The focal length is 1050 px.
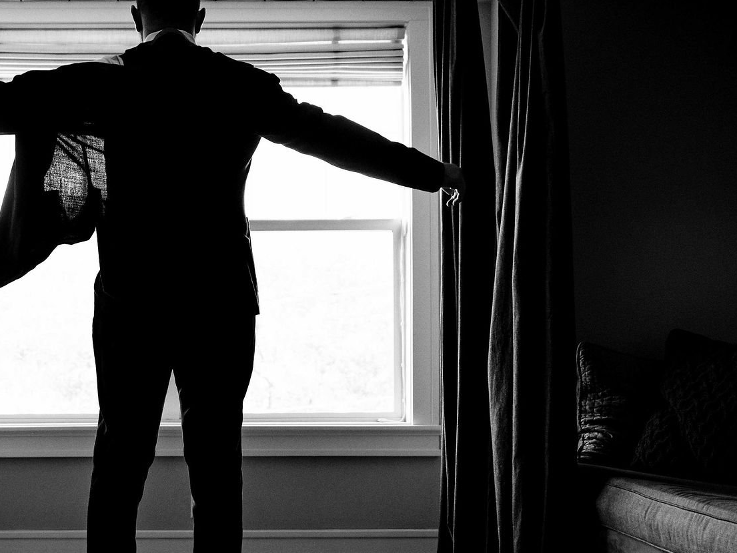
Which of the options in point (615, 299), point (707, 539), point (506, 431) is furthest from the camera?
point (615, 299)

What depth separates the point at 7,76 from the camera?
13.5 ft

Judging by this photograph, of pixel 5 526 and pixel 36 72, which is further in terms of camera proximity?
pixel 5 526

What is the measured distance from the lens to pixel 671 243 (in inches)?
146

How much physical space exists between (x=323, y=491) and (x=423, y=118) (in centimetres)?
148

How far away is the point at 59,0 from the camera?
403 cm

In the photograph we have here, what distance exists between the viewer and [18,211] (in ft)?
7.88

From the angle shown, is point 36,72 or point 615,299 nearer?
point 36,72

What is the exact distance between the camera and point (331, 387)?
4.10 metres

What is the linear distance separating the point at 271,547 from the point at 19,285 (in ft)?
4.62

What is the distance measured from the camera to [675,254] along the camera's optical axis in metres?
3.70

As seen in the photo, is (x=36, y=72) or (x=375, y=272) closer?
(x=36, y=72)

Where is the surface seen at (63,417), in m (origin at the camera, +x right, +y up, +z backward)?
(-1.17, -0.54, -4.04)

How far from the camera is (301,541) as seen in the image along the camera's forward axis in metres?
3.92

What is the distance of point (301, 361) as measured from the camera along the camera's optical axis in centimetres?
411

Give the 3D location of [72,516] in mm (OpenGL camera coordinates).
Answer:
(-1102, -895, -3936)

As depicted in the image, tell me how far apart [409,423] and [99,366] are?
1.77 meters

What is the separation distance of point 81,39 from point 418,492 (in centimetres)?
216

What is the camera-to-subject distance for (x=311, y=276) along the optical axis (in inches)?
162

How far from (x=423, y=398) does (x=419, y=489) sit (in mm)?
342

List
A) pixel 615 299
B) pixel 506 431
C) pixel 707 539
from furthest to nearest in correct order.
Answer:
pixel 615 299
pixel 506 431
pixel 707 539

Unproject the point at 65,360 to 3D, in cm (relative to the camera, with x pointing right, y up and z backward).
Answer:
(-118, -33, -410)

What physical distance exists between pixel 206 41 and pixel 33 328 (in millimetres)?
1296
